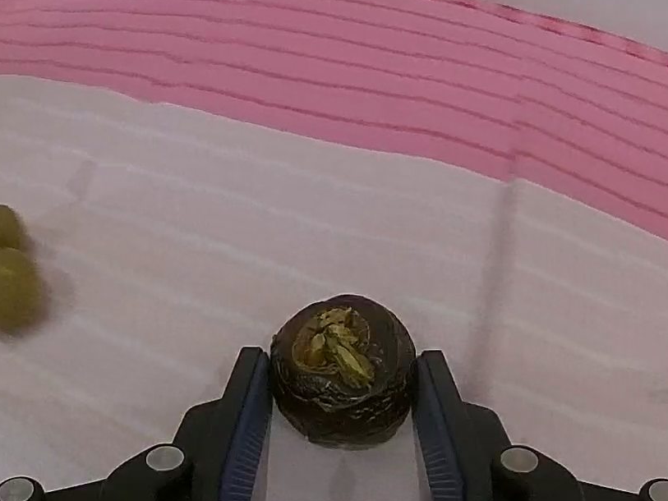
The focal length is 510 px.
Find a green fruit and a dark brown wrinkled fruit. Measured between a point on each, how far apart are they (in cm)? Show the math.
Green fruit: at (6, 296), depth ~ 11.8 cm
Dark brown wrinkled fruit: at (343, 359), depth ~ 10.8 cm
Offset across the image ~ 9.4 cm
Depth offset = 11.8 - 10.8 = 1.0 cm
Total distance = sqrt(offset across the image**2 + depth offset**2) = sqrt(9.4**2 + 1.0**2) = 9.5 cm
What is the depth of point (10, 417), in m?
0.114
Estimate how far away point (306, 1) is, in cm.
25.7
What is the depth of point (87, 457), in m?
0.110
